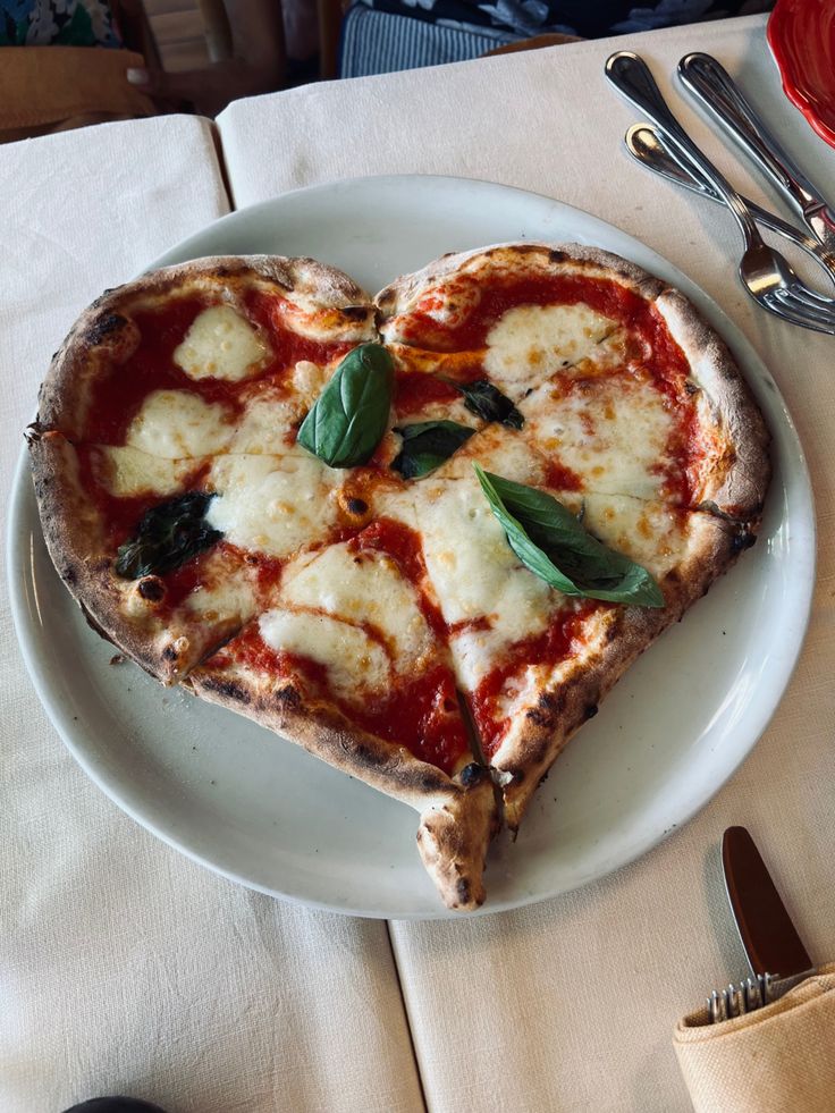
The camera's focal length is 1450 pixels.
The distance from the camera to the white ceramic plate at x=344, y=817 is 23.1 inches.
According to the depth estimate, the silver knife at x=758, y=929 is 22.3 inches from the camera.
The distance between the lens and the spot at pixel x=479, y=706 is 22.9 inches.
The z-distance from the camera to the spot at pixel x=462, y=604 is 23.2 inches.
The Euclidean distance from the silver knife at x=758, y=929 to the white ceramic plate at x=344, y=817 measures 6.6 inches.
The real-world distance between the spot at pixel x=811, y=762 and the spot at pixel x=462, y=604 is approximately 6.3 inches.
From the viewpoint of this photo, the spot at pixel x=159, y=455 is 24.1 inches away.
